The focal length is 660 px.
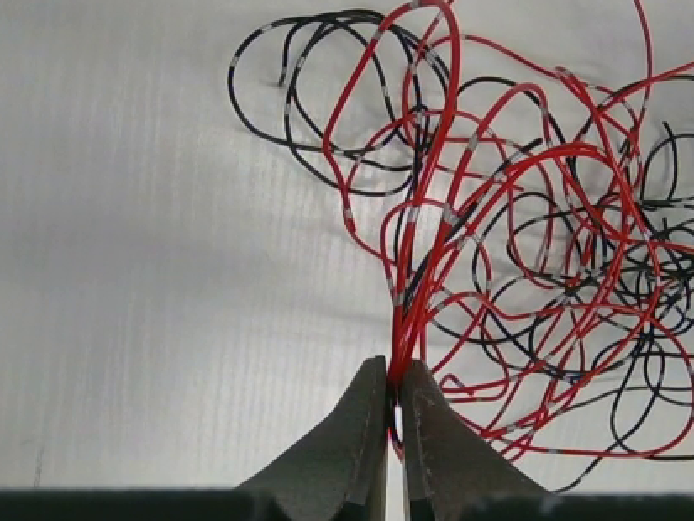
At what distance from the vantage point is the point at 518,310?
24.7 cm

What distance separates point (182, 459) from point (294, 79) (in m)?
0.134

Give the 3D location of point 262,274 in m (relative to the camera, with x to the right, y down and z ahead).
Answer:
(-0.030, 0.005, 0.223)

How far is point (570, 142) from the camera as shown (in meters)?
0.241

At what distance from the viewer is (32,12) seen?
0.640ft

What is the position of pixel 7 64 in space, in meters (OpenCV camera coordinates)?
(-0.098, -0.056, 0.196)

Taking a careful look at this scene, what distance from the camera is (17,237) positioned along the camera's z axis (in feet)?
0.670

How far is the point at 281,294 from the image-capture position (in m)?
0.226

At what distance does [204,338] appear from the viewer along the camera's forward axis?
222 millimetres

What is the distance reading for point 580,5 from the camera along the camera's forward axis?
233 millimetres

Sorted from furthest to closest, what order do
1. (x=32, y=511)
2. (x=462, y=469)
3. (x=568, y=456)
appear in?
(x=568, y=456) > (x=462, y=469) > (x=32, y=511)

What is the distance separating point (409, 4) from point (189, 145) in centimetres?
8.5

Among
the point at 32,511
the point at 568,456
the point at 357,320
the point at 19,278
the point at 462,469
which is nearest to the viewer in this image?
the point at 32,511

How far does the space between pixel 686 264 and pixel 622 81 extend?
3.15 inches

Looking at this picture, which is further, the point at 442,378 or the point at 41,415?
the point at 442,378

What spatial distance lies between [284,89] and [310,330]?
3.18 inches

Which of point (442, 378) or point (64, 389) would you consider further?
point (442, 378)

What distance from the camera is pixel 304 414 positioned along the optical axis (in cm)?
23.6

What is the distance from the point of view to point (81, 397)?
0.711 ft

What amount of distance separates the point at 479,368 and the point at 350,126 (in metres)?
0.102

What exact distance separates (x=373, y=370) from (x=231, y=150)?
4.28 inches

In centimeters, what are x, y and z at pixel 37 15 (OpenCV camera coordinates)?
(-8.9, -6.9, 19.6)

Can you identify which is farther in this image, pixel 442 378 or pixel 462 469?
pixel 442 378
